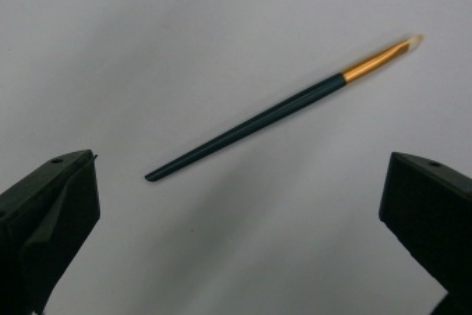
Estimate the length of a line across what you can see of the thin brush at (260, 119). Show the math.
Real size ≈ 15.6 cm
Endpoints: (145, 178), (421, 39)
Size in pixels = sqrt((421 - 145)^2 + (178 - 39)^2) = 309 px
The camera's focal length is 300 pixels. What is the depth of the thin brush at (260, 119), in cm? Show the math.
Depth = focal length * real size / size in pixels = 300 * 15.6 / 309 = 15.1 cm
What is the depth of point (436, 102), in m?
0.152
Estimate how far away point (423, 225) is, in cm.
8.0
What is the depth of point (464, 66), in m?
0.151
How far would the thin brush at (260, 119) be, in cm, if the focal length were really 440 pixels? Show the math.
Depth = focal length * real size / size in pixels = 440 * 15.6 / 309 = 22.2 cm
